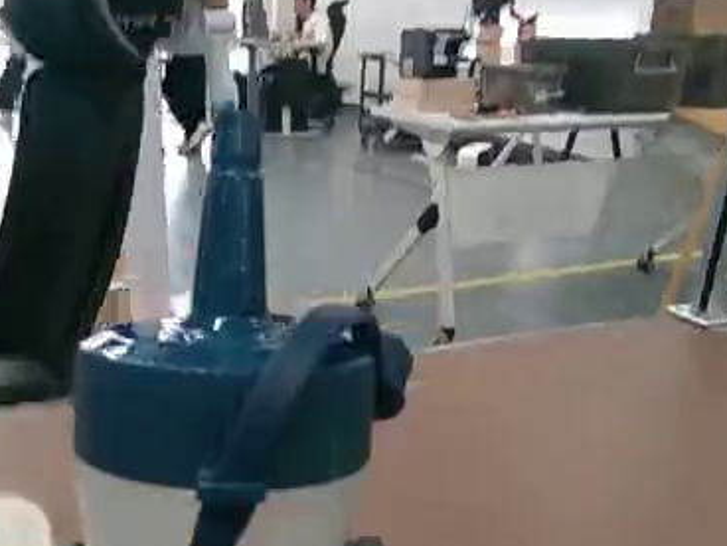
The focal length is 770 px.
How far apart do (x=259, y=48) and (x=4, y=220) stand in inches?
208.64

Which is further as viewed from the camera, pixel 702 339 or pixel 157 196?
pixel 157 196

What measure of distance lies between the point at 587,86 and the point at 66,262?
2.127m

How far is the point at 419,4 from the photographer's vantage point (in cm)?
628.7

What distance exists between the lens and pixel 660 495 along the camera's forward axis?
50.5 cm

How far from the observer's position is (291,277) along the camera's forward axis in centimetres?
325.8

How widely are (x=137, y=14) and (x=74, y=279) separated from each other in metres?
1.207

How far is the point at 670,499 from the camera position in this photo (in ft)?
1.651

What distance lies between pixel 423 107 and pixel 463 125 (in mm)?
219

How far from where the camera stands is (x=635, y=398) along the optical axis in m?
0.640

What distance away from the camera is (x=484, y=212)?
2584 millimetres

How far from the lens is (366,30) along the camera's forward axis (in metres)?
6.692

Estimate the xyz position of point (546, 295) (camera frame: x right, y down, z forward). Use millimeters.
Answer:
(748, 100, 3286)

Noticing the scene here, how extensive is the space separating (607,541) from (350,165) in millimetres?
5250

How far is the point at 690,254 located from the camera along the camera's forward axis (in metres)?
3.389

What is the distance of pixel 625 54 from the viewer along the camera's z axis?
2570 millimetres

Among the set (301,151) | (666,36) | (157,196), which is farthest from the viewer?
(301,151)

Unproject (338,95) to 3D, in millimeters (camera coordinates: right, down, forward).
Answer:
(-223, -1467, 6525)

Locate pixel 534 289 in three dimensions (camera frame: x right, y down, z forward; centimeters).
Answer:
(71.0, 7.7, 333.7)

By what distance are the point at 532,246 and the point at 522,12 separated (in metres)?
2.475

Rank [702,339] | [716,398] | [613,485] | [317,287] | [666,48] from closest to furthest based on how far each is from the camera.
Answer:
[613,485]
[716,398]
[702,339]
[666,48]
[317,287]

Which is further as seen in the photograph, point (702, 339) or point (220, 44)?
point (220, 44)

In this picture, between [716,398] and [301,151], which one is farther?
[301,151]
